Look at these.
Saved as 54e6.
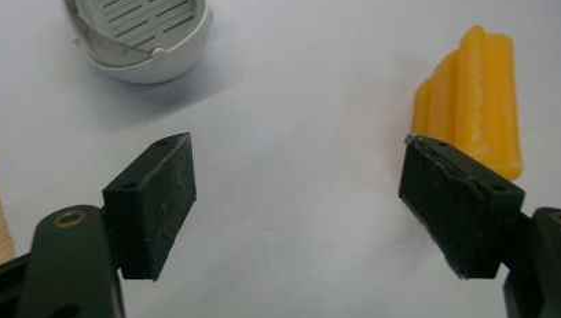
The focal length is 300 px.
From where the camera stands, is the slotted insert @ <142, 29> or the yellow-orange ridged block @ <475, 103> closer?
The yellow-orange ridged block
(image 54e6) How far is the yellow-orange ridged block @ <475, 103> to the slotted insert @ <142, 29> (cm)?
21.9 centimetres
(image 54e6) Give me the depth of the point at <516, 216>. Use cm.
7.1 centimetres
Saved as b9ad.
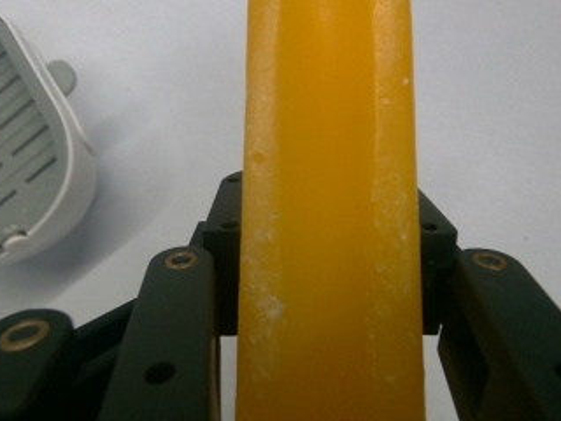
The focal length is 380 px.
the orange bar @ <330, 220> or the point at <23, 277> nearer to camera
The orange bar @ <330, 220>
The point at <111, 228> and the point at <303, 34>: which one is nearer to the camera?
The point at <303, 34>
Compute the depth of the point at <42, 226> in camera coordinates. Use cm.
16.0 centimetres
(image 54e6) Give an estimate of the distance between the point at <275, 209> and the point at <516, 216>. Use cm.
13.9 centimetres
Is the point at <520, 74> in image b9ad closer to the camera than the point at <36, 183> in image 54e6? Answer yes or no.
No
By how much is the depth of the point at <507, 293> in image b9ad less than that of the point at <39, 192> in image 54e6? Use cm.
11.8 centimetres
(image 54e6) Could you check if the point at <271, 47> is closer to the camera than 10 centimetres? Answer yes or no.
No
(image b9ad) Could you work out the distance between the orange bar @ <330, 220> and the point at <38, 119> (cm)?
17.2 centimetres
